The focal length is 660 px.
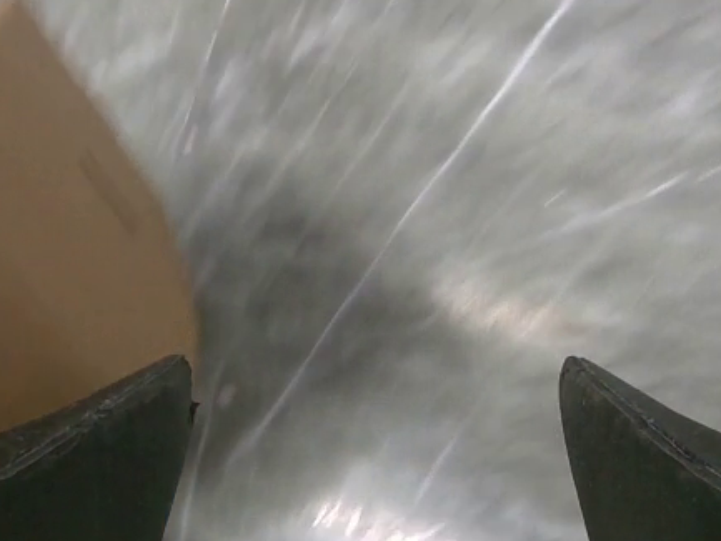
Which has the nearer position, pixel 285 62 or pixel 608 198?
pixel 608 198

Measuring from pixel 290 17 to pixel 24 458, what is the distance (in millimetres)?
302

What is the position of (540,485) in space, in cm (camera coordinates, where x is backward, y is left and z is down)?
(-23.0, -6.5, 7.7)

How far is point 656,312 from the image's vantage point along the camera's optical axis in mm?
226

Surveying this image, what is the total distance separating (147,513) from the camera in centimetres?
12.2

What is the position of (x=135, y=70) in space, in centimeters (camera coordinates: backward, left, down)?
(-39.6, 13.2, -11.7)

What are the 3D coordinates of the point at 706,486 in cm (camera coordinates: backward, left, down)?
(-7.5, -4.2, 2.6)

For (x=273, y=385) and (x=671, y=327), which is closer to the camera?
(x=671, y=327)

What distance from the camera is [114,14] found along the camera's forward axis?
42.0 cm

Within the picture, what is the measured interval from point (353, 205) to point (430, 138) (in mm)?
45

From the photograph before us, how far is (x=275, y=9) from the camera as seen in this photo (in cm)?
35.3

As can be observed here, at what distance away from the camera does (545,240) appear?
252 millimetres

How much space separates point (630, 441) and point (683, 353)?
0.14 meters

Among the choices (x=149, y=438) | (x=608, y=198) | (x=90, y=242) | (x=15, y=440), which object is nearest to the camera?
(x=15, y=440)

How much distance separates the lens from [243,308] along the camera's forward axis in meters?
0.31

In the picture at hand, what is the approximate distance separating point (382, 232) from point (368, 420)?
0.08 metres

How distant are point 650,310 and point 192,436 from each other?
209 mm

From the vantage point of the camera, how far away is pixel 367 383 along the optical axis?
27.3 centimetres

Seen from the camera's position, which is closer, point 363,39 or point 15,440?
point 15,440

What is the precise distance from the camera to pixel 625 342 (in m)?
0.23

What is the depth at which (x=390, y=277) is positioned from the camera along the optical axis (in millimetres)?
280

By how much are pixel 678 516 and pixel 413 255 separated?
19.9cm

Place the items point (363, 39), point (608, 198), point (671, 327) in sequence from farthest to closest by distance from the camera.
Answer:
1. point (363, 39)
2. point (608, 198)
3. point (671, 327)
